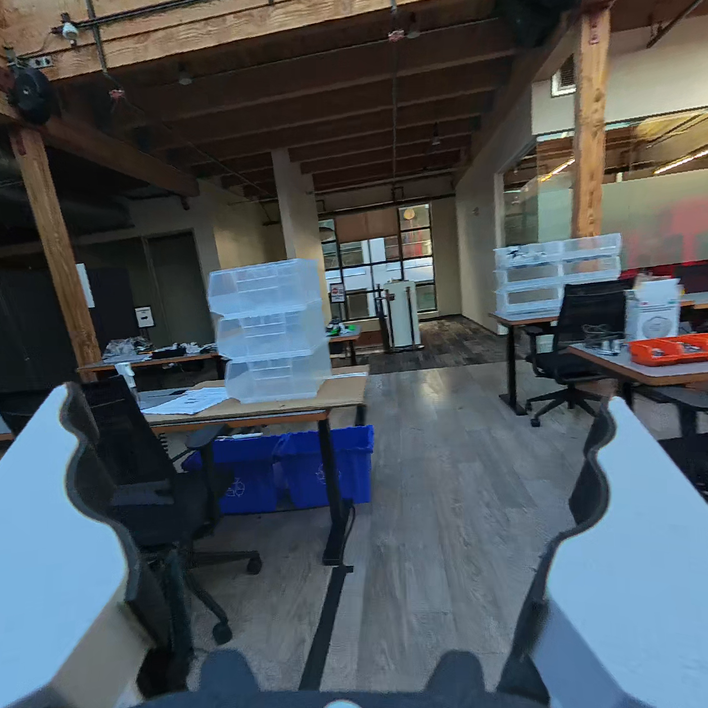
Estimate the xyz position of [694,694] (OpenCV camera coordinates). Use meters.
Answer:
(0.043, 0.043, 0.053)

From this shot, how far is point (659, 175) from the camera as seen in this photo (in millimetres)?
5244

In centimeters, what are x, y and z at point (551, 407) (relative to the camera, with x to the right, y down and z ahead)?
(142.3, 43.4, 333.0)

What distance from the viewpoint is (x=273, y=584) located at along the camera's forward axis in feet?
5.87

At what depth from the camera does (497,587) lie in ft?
5.41

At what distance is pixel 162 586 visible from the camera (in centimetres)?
152.1

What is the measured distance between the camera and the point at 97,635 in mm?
56

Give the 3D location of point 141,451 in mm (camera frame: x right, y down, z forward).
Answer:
(-661, 315, 1344)

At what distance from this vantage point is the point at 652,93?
509.0 centimetres

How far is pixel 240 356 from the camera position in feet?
5.83

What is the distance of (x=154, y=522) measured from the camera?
1433mm

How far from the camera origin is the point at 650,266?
512.5 centimetres
